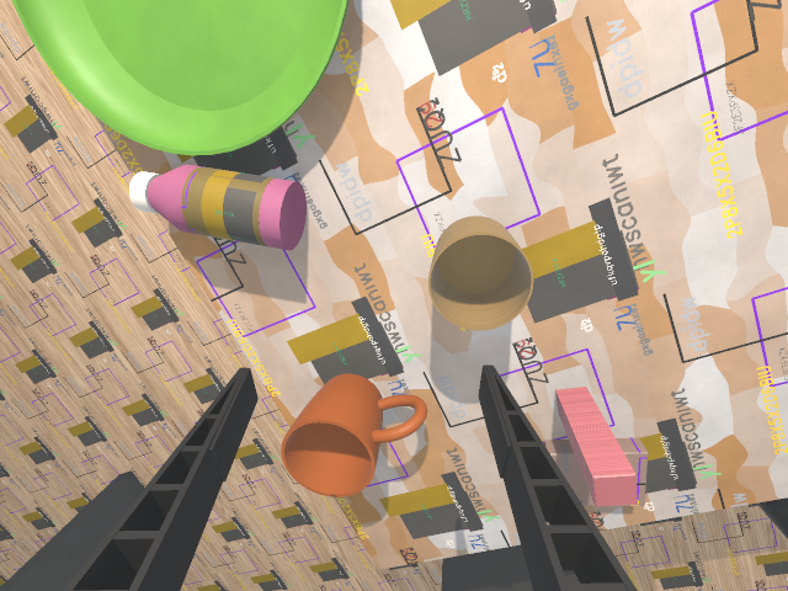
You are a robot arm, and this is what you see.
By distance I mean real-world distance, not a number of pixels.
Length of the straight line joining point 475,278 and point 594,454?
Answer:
roughly 14.6 centimetres
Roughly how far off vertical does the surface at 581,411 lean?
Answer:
roughly 0°
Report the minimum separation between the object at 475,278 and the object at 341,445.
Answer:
roughly 8.7 centimetres
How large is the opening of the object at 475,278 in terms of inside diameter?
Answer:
roughly 6.1 centimetres
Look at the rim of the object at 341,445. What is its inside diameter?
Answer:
roughly 6.9 centimetres
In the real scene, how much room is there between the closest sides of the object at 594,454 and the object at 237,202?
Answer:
roughly 24.6 centimetres
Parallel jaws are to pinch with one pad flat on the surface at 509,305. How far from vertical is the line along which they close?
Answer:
roughly 90°
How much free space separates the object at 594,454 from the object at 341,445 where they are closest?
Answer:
roughly 10.7 centimetres
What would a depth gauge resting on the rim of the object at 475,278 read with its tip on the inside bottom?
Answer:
roughly 6.7 centimetres
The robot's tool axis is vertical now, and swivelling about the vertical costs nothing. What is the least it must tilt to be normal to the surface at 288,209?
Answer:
roughly 90°
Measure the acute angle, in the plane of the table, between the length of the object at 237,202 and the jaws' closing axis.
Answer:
roughly 8°
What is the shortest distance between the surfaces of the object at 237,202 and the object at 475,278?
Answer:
roughly 10.6 centimetres
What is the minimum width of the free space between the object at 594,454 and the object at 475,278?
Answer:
roughly 10.6 centimetres
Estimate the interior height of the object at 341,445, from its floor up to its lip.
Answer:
roughly 7.3 centimetres
